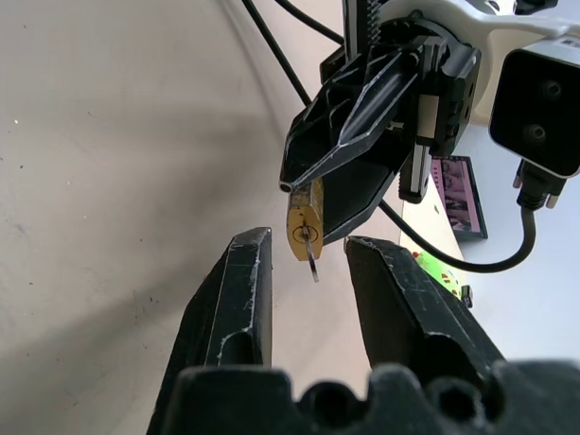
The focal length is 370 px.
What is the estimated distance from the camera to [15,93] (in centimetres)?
12.2

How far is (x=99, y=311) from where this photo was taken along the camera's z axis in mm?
133

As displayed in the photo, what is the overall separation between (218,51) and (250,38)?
0.039 m

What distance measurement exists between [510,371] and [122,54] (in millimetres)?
174

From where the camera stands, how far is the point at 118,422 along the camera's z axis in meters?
0.132

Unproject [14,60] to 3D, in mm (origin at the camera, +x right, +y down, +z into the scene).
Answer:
(-91, -52, 123)

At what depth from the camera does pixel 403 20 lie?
0.151 metres

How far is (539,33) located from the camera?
137 mm

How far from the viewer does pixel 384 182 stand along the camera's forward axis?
0.150 m

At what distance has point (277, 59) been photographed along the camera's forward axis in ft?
0.809

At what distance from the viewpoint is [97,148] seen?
0.142m

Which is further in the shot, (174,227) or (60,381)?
(174,227)

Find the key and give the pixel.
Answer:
[312,261]

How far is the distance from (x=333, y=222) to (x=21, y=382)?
0.108 meters

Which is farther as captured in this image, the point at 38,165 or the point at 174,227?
the point at 174,227

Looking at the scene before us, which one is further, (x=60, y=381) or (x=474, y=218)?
(x=474, y=218)

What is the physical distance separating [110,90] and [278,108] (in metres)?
0.130

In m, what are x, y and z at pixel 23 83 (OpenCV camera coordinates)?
(-0.089, -0.045, 0.124)
